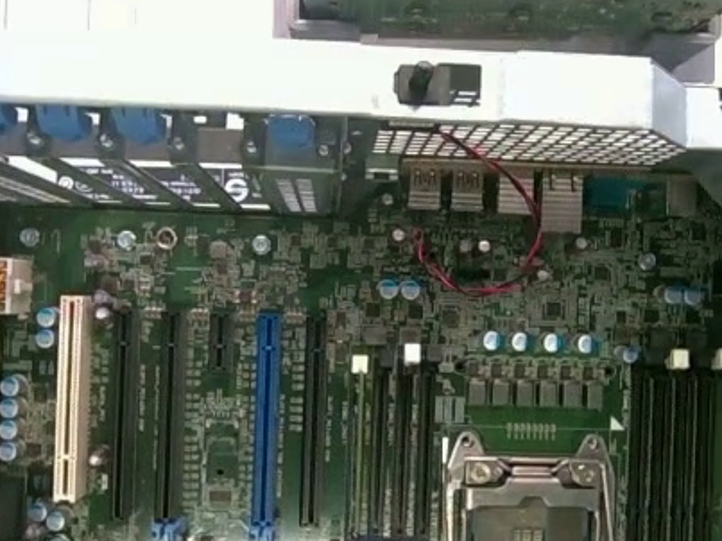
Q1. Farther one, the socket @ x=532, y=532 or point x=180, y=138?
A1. socket @ x=532, y=532

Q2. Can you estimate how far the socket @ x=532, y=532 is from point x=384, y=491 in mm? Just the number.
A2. 68

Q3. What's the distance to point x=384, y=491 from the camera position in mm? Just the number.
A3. 306

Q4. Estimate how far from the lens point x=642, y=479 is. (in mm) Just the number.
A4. 310

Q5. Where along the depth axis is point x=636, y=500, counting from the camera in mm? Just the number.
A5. 310

